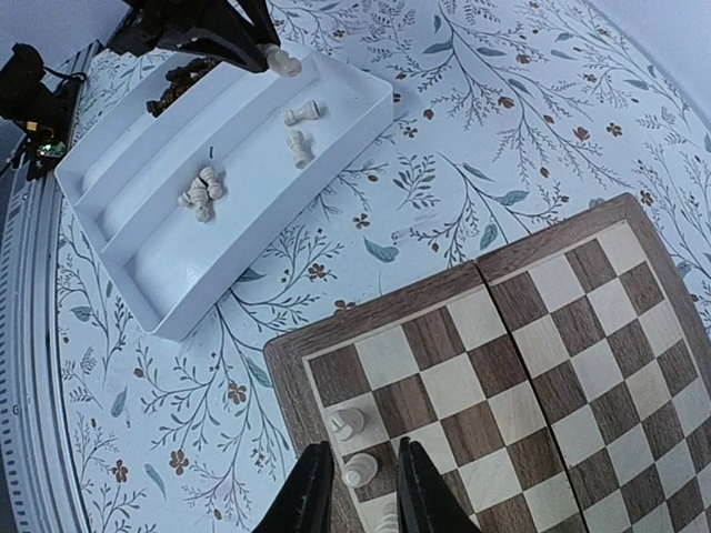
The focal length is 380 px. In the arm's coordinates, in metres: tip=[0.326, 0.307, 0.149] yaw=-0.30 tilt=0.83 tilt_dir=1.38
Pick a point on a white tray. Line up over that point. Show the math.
White tray: pixel (169, 263)
Where the gripper would land: (386, 432)
Error right in the picture ≈ -0.175 m
Error up in the picture ≈ 0.125 m
Picture right, in the arm's axes = (cos(yaw), sin(yaw)) = (cos(-0.30), sin(-0.30)) = (0.955, -0.296)
Picture up, in the arm's axes = (-sin(yaw), cos(yaw)) = (0.296, 0.955)
Move = error right × picture right + error up × picture up = -0.175 × (0.955, -0.296) + 0.125 × (0.296, 0.955) = (-0.130, 0.171) m
New position = tip + move = (0.326, 0.307) + (-0.130, 0.171) = (0.196, 0.478) m
Distance to move = √((-0.130)² + 0.171²) = 0.215 m
Lined up before moving (within 0.02 m)? 0.215 ≥ 0.02, so no
